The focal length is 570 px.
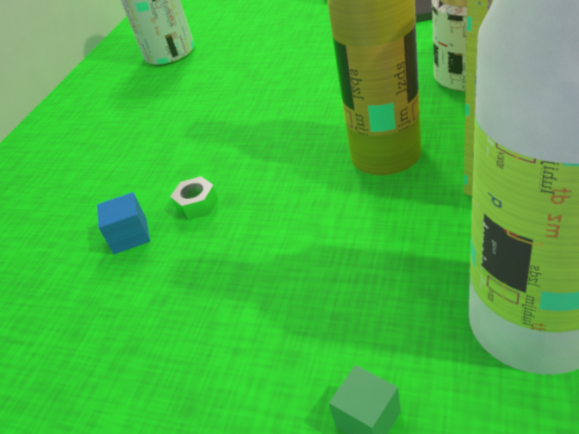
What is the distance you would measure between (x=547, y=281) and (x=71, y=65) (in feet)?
2.172

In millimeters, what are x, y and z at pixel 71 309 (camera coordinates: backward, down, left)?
(-426, 69, 164)

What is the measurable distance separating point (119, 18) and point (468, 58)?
62.5 cm

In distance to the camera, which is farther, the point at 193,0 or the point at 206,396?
the point at 193,0

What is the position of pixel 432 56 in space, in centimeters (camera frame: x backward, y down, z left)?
(-59.2, -16.6, -14.7)

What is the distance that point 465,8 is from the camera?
0.478 meters

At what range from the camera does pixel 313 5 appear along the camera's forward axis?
0.743 meters

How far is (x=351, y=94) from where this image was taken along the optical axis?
1.409ft

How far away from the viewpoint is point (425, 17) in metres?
0.647

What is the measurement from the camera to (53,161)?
586mm

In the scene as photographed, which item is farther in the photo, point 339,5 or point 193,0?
point 193,0

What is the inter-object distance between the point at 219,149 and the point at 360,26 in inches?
8.11

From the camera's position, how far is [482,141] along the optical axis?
0.251m

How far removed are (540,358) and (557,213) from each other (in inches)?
4.24

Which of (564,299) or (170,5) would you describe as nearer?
(564,299)

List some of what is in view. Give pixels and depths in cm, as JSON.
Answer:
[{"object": "block", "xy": [365, 404], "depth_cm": 29.8}, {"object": "nut", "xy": [196, 204], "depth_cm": 46.6}, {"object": "cube", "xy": [122, 223], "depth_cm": 44.6}]

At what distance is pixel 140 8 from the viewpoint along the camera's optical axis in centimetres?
64.6

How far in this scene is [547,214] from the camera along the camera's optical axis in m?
0.243
